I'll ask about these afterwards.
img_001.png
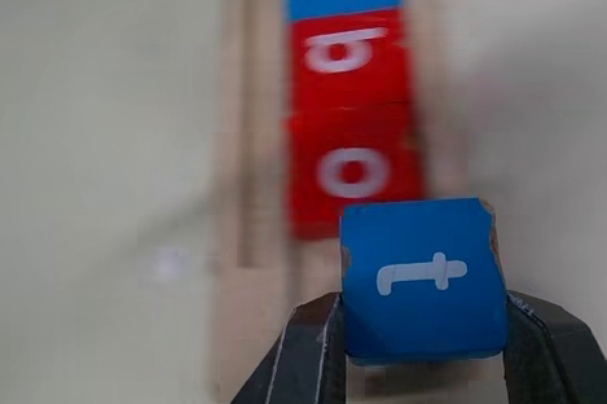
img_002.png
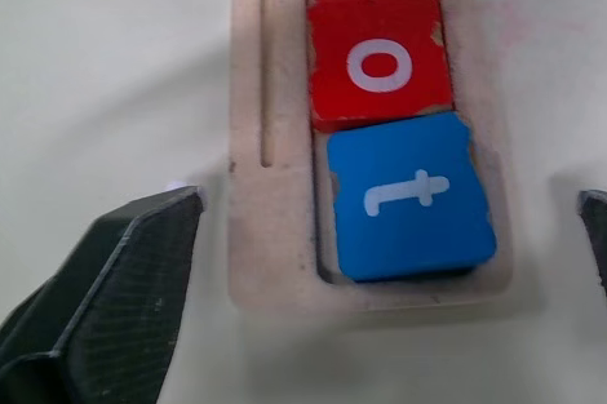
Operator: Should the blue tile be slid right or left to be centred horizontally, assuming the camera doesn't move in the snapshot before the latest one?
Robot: Left.
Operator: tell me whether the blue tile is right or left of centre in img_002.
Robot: Right.
